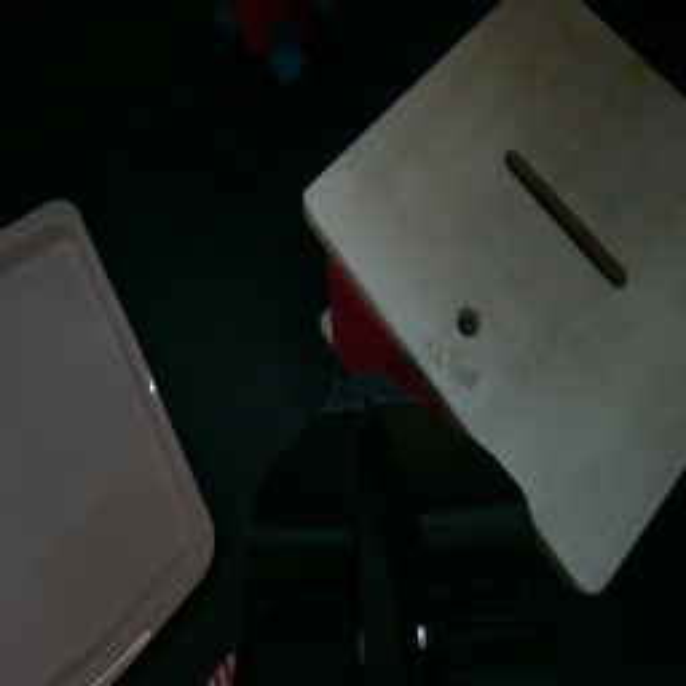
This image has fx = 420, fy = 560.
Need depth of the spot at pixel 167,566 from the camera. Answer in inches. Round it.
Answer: around 9 inches
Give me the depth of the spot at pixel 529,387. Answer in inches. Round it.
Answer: around 6 inches
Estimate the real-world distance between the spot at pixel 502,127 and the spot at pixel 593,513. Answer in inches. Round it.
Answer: around 5 inches
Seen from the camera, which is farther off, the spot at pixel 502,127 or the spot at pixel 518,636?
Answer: the spot at pixel 502,127
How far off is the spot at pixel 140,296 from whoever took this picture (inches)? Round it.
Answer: around 10 inches
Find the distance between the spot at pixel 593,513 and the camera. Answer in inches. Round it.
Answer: around 5 inches
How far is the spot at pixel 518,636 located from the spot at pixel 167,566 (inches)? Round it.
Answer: around 8 inches
